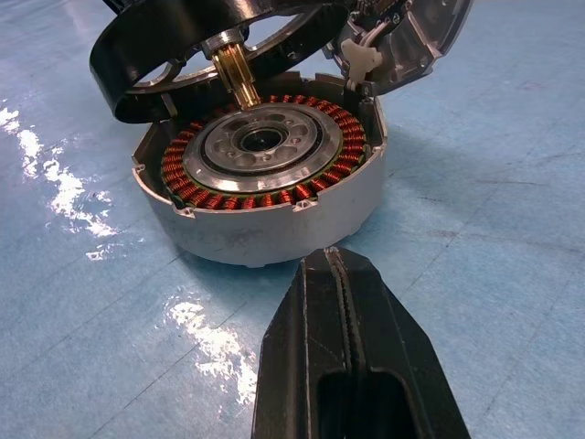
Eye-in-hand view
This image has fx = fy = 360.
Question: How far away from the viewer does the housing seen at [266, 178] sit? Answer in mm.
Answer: 126 mm

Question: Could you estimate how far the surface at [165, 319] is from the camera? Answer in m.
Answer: 0.125 m

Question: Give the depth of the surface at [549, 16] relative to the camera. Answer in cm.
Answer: 26.0 cm

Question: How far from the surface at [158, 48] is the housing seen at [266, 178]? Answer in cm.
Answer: 5.1 cm

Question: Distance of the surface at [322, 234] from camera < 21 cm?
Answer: Yes

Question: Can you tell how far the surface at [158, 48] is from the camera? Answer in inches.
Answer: 3.9 in

